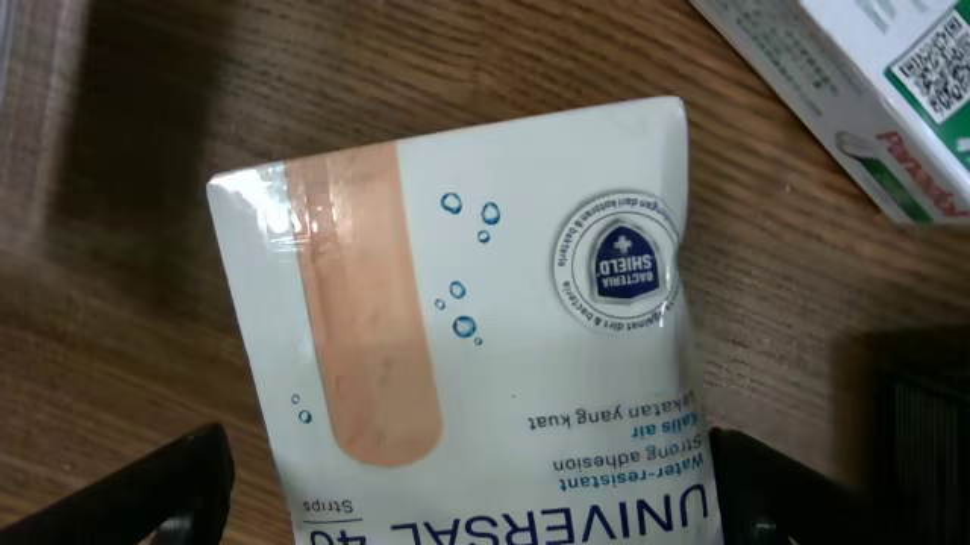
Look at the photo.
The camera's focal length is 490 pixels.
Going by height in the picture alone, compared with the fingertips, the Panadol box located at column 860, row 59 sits higher.
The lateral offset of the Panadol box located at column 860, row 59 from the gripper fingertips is 68 mm to the right.
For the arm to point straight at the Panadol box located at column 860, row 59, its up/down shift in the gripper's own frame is 69 mm up.
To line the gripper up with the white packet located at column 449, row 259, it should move 5 mm to the left and 40 mm up.
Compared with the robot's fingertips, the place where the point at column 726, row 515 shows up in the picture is lower.
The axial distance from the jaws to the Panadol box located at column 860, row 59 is 24 mm.
